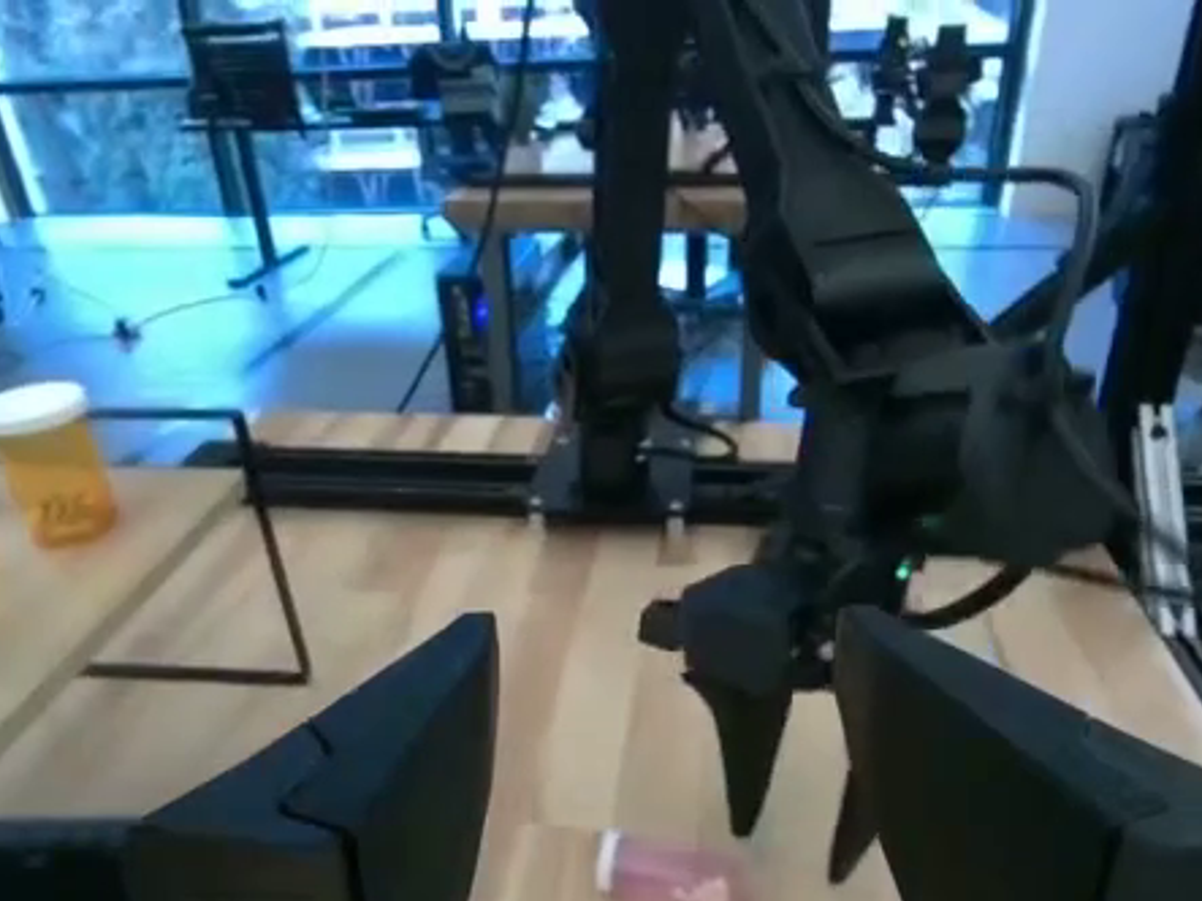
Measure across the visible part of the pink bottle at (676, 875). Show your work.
Real size ≈ 6.7 cm
Edge pixels: (598, 863), (740, 886)
Size in the image = √((740 - 598)² + (886 - 863)²) = 144 px
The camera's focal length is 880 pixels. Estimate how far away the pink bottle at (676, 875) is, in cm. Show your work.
Distance from the camera = focal length · real size / size in the image = 880 · 6.7 / 144 = 40.9 cm
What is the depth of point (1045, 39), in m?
3.629
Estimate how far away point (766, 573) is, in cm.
34.9
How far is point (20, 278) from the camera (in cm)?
415.5
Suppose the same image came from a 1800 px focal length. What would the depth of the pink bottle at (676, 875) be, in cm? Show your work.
Distance from the camera = focal length · real size / size in the image = 1800 · 6.7 / 144 = 83.8 cm
